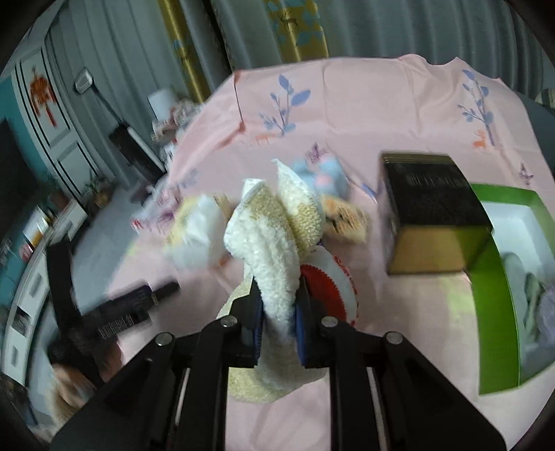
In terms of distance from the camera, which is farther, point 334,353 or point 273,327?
point 273,327

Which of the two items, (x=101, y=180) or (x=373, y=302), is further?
(x=101, y=180)

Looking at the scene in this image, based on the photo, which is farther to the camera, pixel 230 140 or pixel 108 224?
pixel 108 224

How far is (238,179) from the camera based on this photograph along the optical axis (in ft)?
1.509

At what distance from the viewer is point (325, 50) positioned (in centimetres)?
71.1

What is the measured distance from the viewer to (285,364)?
0.097m

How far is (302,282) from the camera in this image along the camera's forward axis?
0.348 feet

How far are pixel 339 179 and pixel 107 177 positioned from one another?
247.2 centimetres

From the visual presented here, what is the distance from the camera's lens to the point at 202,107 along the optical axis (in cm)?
62.1

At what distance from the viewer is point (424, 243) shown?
0.588ft

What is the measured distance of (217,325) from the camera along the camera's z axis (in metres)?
0.074

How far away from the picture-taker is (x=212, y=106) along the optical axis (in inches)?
23.51

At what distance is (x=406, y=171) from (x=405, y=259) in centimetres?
10.8

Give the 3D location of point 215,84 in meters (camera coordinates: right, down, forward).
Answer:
(-0.325, -0.729, 0.875)

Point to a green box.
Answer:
(493,295)

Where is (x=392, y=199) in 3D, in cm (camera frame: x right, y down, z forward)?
(12.3, -3.0, 20.7)

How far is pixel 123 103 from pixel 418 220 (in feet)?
5.972

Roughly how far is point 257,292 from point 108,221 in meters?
2.082
